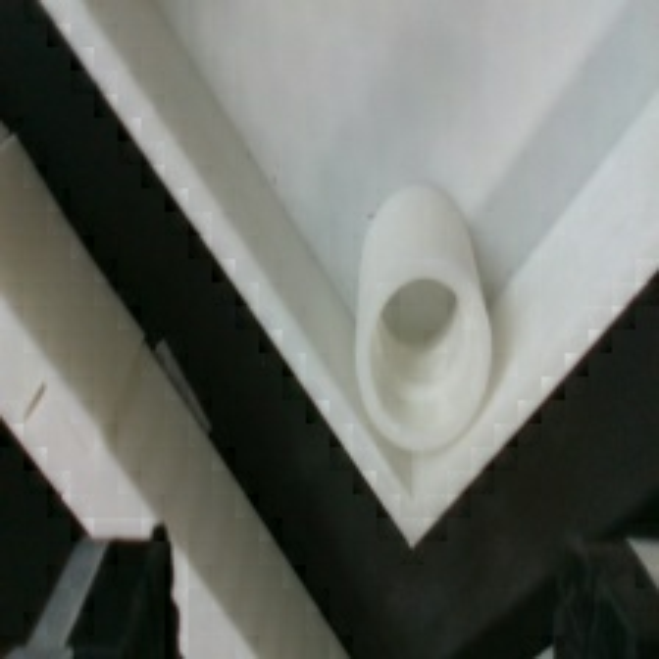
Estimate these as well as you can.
1. How much is the width of the round socket at pixel column 422, row 348? I need it in centimetres.
About 3.0 centimeters.
2. What's the depth of the round socket at pixel column 422, row 348 in this frame? I need it in centimetres.
About 13.4 centimeters.
